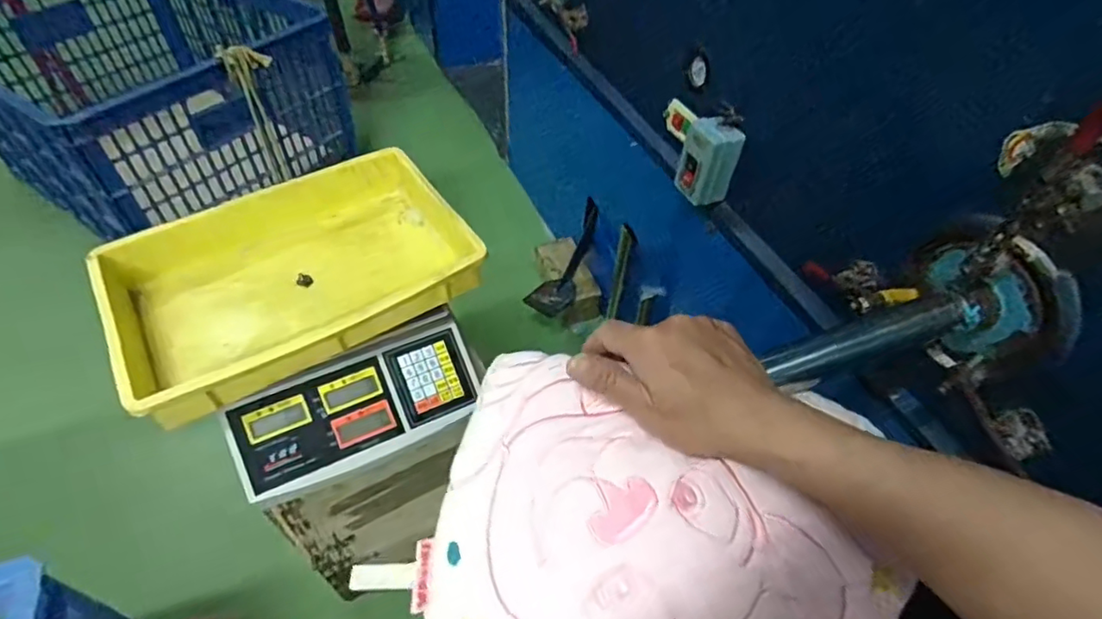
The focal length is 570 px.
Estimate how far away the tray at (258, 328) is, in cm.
63.4
